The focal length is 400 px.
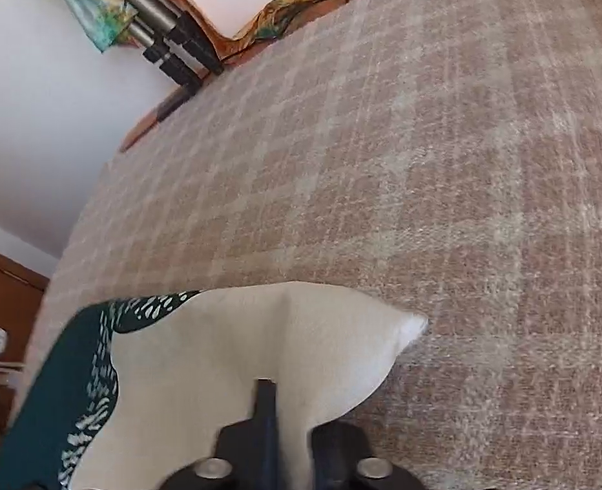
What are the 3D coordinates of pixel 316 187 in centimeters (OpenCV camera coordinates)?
(0.7, -2.7, 18.4)

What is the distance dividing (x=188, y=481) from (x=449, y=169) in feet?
0.426

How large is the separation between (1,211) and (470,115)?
1.525 m

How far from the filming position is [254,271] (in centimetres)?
18.3

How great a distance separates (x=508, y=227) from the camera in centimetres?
11.4

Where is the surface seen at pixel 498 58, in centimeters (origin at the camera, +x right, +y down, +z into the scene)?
(8.9, -8.6, 15.0)

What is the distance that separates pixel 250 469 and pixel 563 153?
13.3 centimetres

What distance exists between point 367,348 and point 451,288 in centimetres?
3.4

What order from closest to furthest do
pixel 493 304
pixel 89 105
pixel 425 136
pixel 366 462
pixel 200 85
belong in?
pixel 366 462 < pixel 493 304 < pixel 425 136 < pixel 200 85 < pixel 89 105

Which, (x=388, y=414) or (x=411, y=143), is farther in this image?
(x=411, y=143)

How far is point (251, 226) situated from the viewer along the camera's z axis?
203 millimetres

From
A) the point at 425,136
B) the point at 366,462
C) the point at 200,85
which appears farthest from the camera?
the point at 200,85

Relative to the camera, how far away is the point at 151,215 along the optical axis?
1.017 ft

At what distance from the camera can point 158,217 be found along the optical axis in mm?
299

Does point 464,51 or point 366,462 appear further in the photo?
point 464,51

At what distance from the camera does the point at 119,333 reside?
196 mm

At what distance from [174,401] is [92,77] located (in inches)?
21.82

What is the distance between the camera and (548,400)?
0.084 meters

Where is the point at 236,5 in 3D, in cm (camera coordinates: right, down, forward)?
(-6.6, -26.7, 38.0)

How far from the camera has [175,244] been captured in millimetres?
253

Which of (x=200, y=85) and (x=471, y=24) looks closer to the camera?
(x=471, y=24)

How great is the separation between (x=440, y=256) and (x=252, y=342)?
0.069 metres

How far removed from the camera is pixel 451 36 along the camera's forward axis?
7.00 inches
